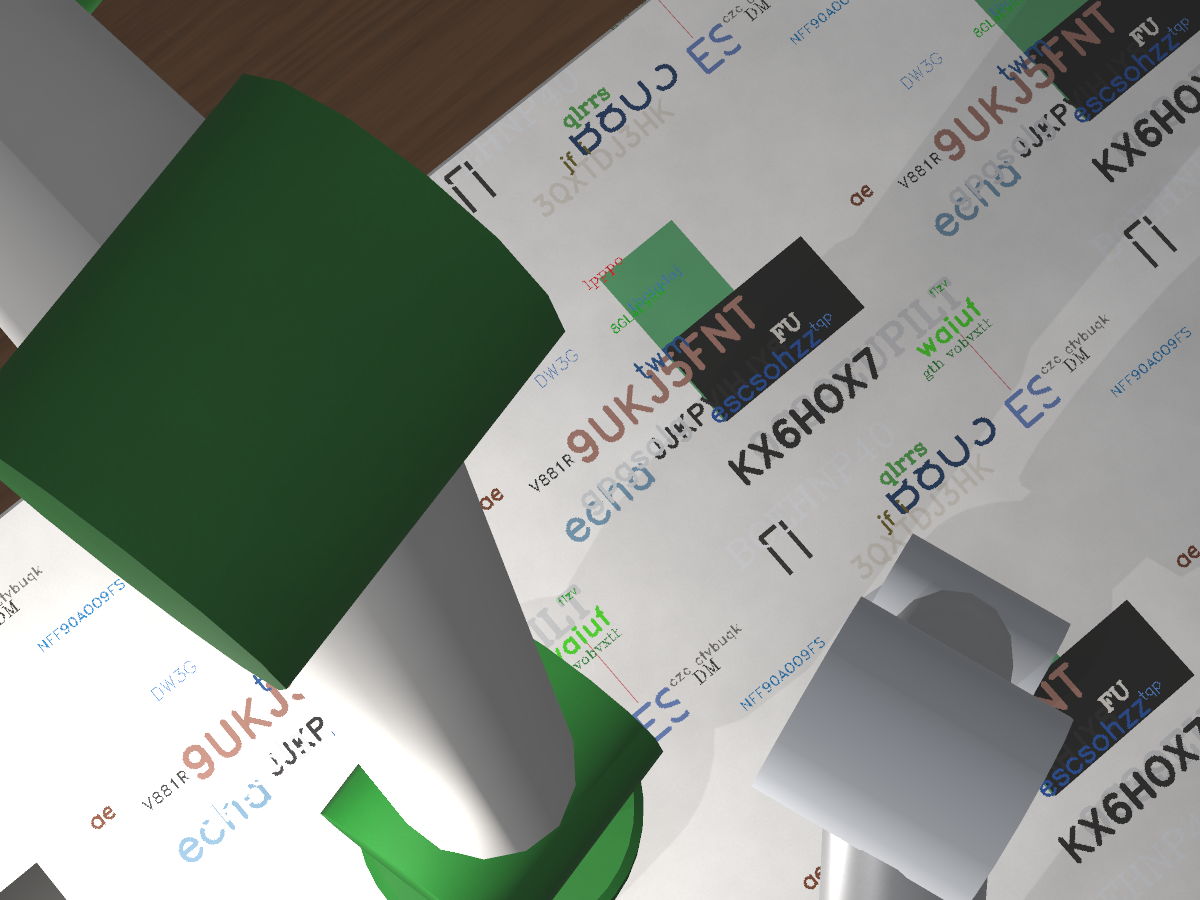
In camera coordinates, pixel (1042, 610) has a depth of 119.5 centimetres.
When pixel (1002, 617) and pixel (430, 446) are compared by distance to the camera, the closer is pixel (430, 446).
Looking through the camera, pixel (212, 806) is about 129.1 centimetres away.
The depth of pixel (253, 314) is 61.8 centimetres.
